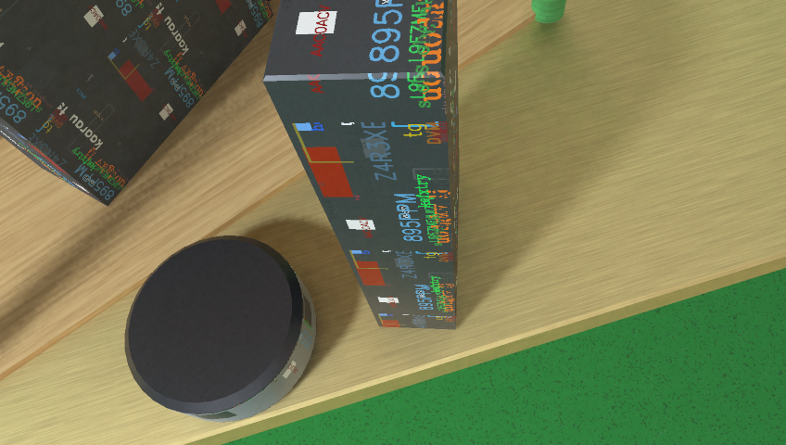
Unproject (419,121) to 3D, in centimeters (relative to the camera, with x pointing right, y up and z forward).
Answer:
(0.6, 2.3, 12.7)

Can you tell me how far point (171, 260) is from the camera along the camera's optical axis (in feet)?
0.891

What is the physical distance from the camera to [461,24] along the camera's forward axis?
0.359 metres

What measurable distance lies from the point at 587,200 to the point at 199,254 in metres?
0.201

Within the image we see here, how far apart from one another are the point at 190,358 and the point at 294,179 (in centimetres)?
11.8

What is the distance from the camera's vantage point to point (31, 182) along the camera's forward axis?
1.119ft

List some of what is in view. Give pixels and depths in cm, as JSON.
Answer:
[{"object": "can", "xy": [221, 329], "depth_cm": 25.3}]

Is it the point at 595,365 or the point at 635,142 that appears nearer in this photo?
the point at 635,142

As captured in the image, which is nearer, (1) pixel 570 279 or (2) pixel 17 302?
(1) pixel 570 279

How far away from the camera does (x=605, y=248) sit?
0.286m

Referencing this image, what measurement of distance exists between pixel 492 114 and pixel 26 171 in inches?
11.30

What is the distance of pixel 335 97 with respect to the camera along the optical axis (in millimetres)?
121

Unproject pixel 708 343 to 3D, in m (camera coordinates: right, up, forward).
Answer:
(0.603, -0.231, 1.071)

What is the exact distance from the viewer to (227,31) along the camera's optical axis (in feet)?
1.148

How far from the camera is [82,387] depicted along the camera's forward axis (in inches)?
11.21

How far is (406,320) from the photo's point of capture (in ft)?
0.876

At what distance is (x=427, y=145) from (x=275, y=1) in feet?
0.987

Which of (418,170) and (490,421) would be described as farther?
(490,421)
